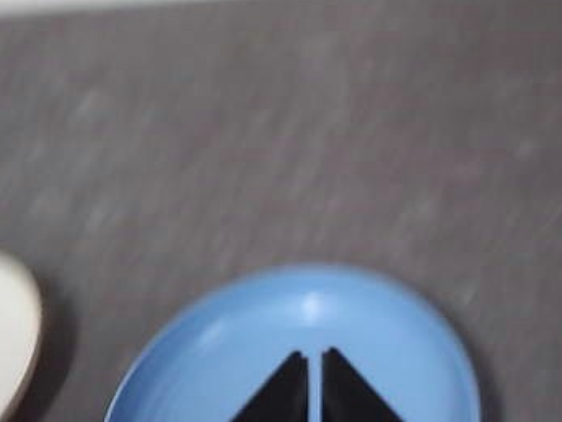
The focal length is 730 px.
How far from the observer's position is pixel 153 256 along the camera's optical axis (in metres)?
0.532

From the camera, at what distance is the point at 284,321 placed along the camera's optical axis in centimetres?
45.0

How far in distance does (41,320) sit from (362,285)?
8.38 inches

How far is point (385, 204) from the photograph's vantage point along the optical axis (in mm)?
511

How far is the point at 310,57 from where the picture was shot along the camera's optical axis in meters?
0.669

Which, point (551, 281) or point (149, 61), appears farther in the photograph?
point (149, 61)

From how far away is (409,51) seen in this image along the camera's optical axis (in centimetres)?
63.8

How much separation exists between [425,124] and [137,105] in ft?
0.900

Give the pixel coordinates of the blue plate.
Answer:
[240, 372]

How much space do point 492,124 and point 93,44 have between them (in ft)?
1.485

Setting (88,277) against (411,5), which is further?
(411,5)

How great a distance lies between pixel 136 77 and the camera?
0.721 metres

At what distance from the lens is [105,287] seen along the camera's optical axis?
522mm

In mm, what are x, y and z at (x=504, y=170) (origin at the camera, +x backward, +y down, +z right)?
(-505, -28, 155)

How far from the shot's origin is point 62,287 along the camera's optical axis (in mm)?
532

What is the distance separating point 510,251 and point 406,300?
86 millimetres

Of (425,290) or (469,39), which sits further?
(469,39)

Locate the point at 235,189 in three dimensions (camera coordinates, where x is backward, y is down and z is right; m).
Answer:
(-0.562, -0.016, -0.035)
